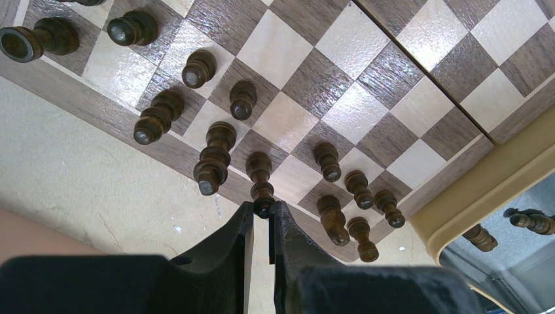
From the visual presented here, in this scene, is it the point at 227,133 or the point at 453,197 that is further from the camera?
the point at 453,197

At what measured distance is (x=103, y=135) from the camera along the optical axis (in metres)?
0.196

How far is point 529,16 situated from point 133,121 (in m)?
0.227

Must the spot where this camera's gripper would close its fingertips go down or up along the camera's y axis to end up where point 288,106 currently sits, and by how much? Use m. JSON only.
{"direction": "up", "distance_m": 0.056}

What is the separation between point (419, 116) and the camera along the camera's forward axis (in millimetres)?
174

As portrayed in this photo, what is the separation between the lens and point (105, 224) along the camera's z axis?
9.30 inches

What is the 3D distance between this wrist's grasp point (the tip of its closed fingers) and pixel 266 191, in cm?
0.8

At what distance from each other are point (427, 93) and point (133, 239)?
25.7 centimetres

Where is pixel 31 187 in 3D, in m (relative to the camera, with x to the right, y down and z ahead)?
(-0.192, 0.021, 0.214)

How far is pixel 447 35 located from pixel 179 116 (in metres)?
0.155

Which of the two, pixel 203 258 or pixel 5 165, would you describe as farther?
pixel 5 165

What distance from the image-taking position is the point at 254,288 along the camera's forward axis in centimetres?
29.2

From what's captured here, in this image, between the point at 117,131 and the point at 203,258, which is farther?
the point at 117,131

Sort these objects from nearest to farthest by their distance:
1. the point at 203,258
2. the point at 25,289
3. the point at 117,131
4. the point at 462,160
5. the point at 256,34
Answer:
the point at 25,289 < the point at 203,258 < the point at 256,34 < the point at 117,131 < the point at 462,160

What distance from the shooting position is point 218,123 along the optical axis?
16.8 centimetres

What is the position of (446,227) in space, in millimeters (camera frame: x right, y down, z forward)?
(114, 47, 193)

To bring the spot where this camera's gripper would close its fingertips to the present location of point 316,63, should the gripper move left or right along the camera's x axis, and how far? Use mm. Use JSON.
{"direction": "right", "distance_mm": 27}

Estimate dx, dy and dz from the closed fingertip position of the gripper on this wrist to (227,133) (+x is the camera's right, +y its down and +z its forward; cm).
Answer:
(-2.4, -4.0, 1.6)

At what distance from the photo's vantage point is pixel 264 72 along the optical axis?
15.6 cm

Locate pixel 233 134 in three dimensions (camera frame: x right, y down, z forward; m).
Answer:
(-0.029, -0.015, 0.170)

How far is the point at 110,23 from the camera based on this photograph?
0.117 metres

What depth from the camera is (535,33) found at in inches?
6.02

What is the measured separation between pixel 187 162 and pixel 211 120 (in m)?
0.035

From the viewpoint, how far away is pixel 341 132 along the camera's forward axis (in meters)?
0.177

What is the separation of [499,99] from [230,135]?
0.166m

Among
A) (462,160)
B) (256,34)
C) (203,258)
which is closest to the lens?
(203,258)

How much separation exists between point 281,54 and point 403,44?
0.219ft
